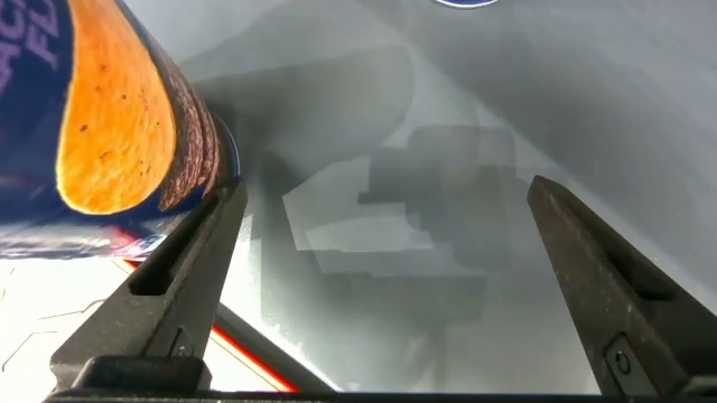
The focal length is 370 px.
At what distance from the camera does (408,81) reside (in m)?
0.168

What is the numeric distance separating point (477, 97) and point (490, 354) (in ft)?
0.371

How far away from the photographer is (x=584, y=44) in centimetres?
18.3

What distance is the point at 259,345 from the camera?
0.144 metres

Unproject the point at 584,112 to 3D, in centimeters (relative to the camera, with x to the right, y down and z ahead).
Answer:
(10.9, -4.4, 17.9)

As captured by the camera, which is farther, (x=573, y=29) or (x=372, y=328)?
(x=573, y=29)

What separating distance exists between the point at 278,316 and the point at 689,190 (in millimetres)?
203

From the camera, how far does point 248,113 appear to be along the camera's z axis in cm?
15.7

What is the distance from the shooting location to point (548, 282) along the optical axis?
0.533 feet

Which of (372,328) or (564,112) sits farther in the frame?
(564,112)

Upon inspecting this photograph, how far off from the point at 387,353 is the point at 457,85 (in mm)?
122

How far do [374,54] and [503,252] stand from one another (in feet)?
0.348

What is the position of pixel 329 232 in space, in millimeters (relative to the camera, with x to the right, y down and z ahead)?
(-12, 12, 152)

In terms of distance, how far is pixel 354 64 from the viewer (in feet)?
0.547

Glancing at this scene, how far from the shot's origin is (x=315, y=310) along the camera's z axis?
0.146 m

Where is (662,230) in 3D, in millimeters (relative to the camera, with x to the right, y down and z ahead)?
(145, 12, 176)

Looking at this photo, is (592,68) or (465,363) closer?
(465,363)

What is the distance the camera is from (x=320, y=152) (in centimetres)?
15.7

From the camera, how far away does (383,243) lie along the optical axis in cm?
15.4

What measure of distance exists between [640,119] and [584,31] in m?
0.052

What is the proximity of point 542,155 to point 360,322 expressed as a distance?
113mm
